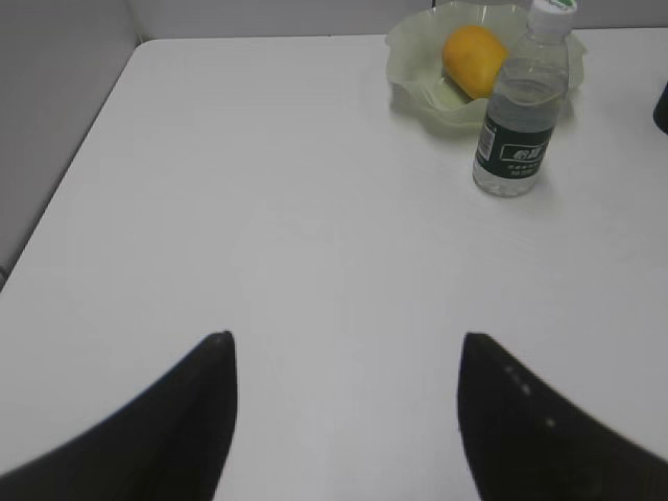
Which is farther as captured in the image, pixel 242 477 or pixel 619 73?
pixel 619 73

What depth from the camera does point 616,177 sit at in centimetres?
48.7

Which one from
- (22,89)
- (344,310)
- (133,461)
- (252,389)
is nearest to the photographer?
(133,461)

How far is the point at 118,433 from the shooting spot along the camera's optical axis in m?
0.08

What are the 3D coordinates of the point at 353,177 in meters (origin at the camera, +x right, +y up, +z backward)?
(0.019, 0.053, -0.498)

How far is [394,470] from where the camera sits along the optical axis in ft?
1.05

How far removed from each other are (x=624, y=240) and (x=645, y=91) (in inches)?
9.44

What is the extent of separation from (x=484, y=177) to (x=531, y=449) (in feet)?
1.35

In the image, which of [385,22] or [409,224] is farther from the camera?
[385,22]

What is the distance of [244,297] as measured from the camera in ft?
1.34

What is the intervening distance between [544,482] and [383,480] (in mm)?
267

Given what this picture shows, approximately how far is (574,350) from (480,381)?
0.31 m

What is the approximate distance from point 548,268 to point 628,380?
3.94 inches

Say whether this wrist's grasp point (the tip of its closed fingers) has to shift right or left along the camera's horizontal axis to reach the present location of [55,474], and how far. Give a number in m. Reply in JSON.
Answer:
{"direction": "left", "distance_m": 0.038}

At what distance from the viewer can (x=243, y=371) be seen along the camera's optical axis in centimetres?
36.7

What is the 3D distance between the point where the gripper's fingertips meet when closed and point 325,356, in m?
0.26

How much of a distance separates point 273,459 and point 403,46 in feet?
1.47

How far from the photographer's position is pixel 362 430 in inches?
13.24

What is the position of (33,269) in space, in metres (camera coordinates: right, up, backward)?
(-0.251, -0.031, -0.433)

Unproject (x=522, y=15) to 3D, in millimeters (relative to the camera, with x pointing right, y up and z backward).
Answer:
(217, 250, -595)

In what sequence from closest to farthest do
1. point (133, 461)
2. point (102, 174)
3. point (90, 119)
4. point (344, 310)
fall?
1. point (133, 461)
2. point (344, 310)
3. point (102, 174)
4. point (90, 119)

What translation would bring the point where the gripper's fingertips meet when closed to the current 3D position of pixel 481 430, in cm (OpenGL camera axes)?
(2.7, -0.4, 1.7)

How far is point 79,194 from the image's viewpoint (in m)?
0.49

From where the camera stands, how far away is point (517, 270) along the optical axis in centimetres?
41.7

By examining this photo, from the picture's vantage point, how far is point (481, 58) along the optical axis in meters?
0.54

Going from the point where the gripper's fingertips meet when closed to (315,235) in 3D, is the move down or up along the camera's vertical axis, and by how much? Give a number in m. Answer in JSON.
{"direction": "up", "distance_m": 0.033}

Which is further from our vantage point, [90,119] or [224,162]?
[90,119]
